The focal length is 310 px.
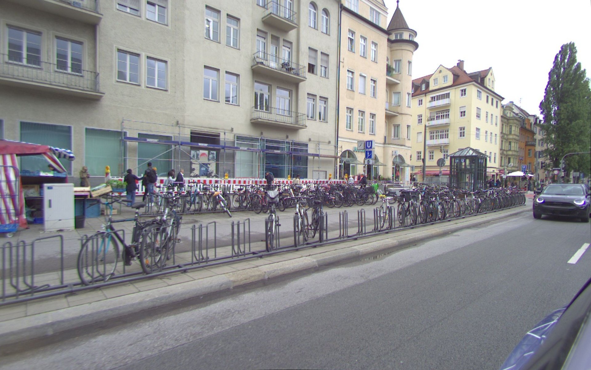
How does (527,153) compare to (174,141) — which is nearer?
(174,141)

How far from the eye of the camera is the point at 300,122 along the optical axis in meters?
26.4

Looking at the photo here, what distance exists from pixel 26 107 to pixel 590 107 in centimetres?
9122

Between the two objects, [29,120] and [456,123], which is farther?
[456,123]

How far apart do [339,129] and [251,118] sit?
10239 millimetres

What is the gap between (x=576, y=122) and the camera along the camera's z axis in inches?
2436

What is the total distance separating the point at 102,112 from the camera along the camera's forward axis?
16887 millimetres

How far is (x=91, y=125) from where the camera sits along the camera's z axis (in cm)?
1658

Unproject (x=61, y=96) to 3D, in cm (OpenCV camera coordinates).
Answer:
(-1186, -417, 1571)

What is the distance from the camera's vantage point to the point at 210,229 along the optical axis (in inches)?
318

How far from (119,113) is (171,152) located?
3550mm

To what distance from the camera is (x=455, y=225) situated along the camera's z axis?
9554 millimetres

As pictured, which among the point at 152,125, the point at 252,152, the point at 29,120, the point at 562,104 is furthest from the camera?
the point at 562,104

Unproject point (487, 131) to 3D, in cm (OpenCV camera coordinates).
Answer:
(3641, -893, 5668)

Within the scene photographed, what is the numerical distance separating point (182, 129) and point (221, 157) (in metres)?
3.23

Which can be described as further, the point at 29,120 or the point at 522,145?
the point at 522,145

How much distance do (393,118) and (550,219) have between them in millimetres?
25956

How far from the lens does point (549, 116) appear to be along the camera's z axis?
66.6 m

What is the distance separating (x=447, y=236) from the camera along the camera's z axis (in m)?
8.15

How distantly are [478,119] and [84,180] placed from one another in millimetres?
58115

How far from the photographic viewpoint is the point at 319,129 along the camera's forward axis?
91.9 ft

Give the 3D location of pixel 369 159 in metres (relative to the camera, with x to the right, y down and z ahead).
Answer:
(6.50, -1.76, 25.50)

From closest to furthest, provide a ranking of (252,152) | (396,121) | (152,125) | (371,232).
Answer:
(371,232), (152,125), (252,152), (396,121)
